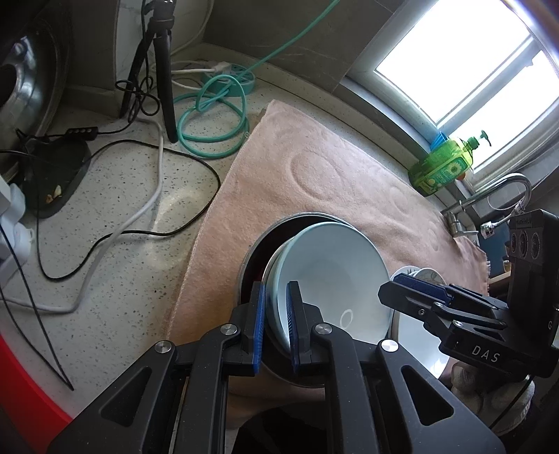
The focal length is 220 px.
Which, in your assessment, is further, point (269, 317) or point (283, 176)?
point (283, 176)

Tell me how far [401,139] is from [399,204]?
24.9 centimetres

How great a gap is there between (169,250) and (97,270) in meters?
0.093

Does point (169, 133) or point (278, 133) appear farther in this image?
point (278, 133)

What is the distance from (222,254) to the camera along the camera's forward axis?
8.20 inches

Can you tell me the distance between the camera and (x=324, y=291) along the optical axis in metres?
0.168

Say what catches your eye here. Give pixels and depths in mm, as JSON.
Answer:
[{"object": "pale bowls", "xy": [332, 279], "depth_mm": 170}]

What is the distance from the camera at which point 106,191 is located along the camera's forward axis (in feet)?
0.679

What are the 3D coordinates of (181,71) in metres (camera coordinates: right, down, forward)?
(-0.148, -0.251, 0.241)

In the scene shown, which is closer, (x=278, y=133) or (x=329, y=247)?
(x=329, y=247)

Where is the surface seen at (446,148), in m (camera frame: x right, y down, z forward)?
(0.447, -0.218, 0.398)

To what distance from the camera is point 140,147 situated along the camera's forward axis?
24.6cm

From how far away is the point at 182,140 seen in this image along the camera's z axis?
10.22 inches

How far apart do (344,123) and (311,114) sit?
0.104 metres

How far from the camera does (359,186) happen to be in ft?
1.106

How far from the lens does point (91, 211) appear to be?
0.624 feet

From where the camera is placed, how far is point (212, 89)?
0.334 metres

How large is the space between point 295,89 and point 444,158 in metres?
0.421
